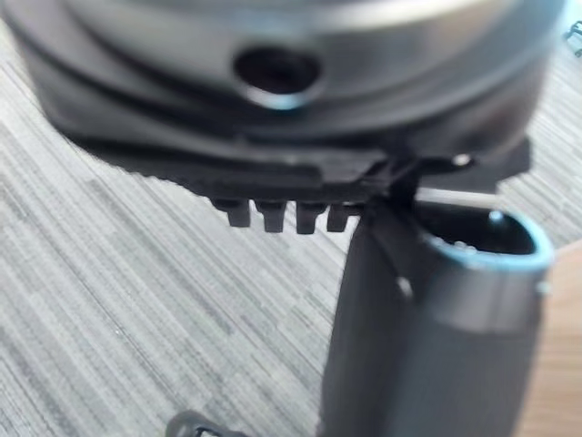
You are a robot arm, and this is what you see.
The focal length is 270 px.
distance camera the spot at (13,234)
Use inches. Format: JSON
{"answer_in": 18.0}
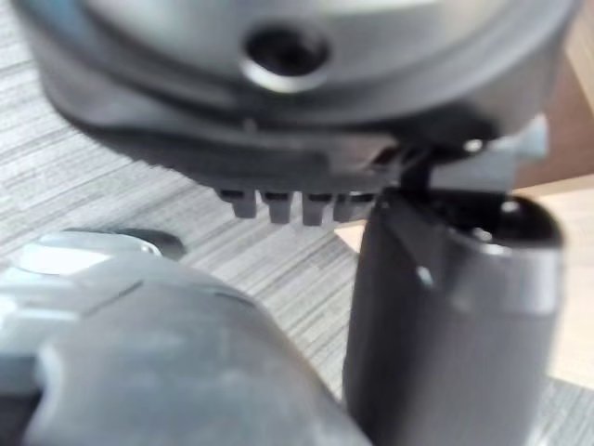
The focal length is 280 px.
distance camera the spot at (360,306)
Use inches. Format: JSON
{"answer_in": 2.5}
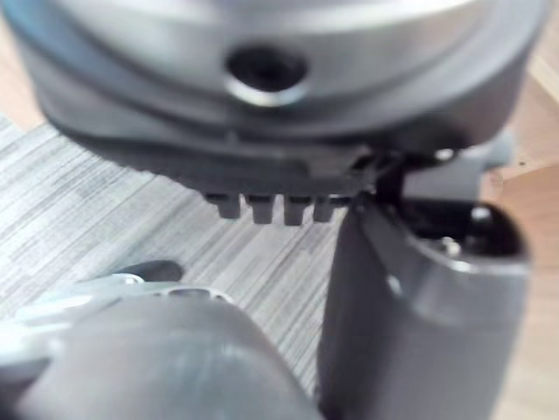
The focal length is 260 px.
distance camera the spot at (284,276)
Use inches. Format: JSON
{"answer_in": 22.9}
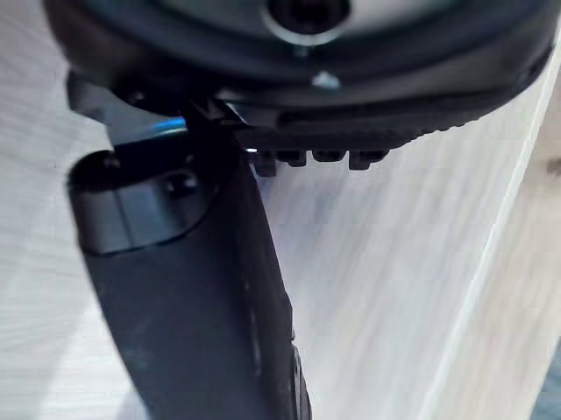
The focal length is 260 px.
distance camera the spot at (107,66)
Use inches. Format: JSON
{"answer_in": 1.8}
